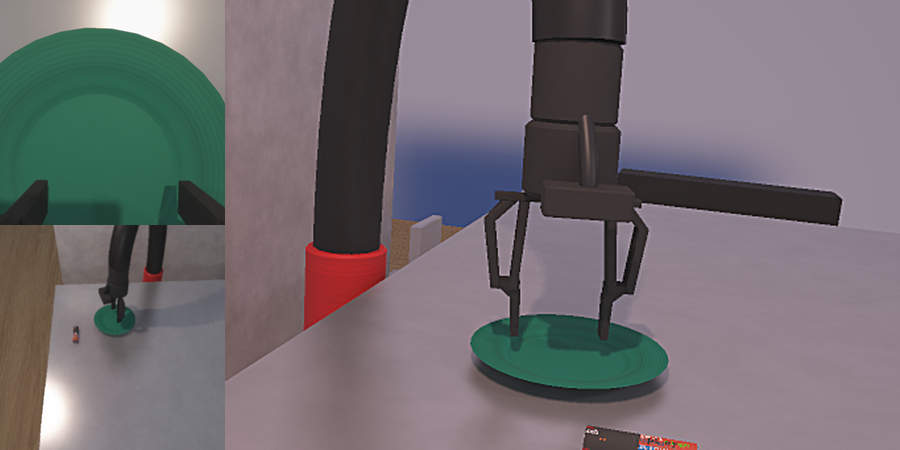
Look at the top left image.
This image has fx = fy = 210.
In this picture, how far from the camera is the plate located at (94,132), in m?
approx. 0.127 m
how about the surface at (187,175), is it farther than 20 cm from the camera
no
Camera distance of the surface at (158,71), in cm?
approx. 12.0 cm
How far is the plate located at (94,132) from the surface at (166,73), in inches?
approx. 2.1 in
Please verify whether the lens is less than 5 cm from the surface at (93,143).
no
